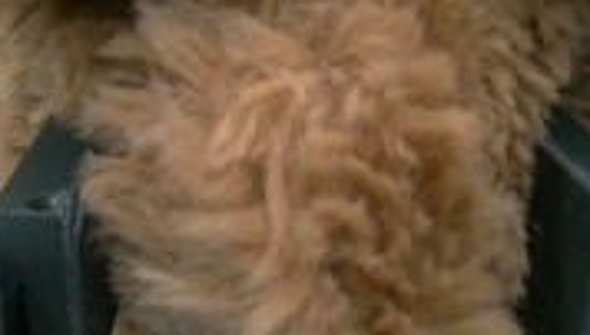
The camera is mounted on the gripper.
Prompt: What is the distance between the camera and the spot at (x=177, y=320)?
Response: 0.081 m.

Prompt: Estimate, in the real 3D scene, the distance from the spot at (x=396, y=184) to the spot at (x=485, y=74).
Response: 0.018 m.

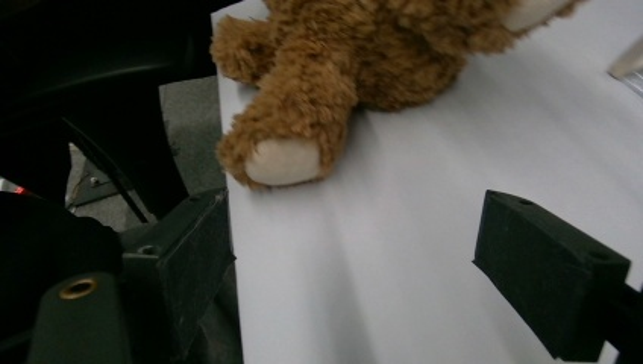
Prompt: What is the distance between the camera and the spot at (x=346, y=188)?
Response: 0.223 m.

Prompt: Estimate, in the real 3D scene, the distance from the spot at (x=566, y=65) to the spot at (x=261, y=213).
Response: 0.257 m.

